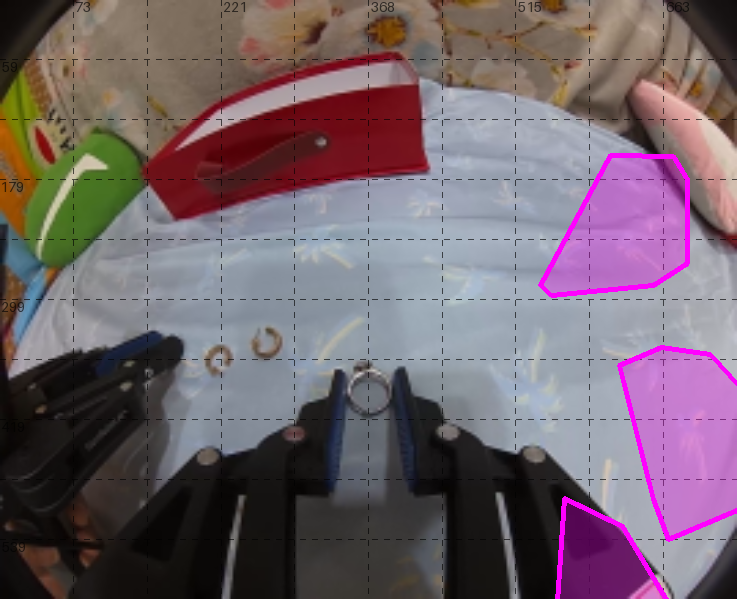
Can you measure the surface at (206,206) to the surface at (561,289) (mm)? around 363 millimeters
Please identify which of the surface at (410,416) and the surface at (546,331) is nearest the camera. the surface at (410,416)
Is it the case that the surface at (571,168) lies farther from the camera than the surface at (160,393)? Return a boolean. true
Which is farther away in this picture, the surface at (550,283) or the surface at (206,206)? the surface at (206,206)
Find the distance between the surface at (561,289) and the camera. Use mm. around 151 millimeters
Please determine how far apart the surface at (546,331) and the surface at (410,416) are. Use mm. around 97 millimeters
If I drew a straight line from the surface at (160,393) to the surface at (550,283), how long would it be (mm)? around 258 millimeters
